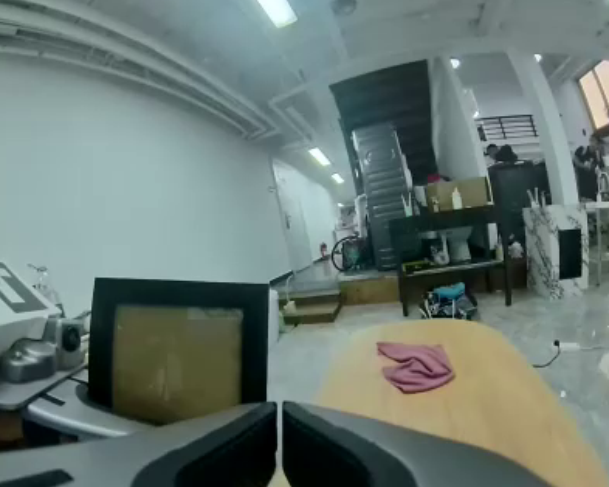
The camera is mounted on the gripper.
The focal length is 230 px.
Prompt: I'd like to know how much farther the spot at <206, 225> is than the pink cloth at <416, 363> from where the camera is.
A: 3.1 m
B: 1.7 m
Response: B

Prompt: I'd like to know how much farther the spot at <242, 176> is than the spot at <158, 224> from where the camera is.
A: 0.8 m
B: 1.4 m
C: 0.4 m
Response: B

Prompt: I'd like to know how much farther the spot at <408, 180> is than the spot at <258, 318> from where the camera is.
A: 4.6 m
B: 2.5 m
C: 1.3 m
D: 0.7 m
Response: B

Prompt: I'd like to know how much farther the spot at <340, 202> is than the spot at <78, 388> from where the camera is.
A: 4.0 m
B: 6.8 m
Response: B

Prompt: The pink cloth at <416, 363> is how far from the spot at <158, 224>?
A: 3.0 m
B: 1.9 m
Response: B

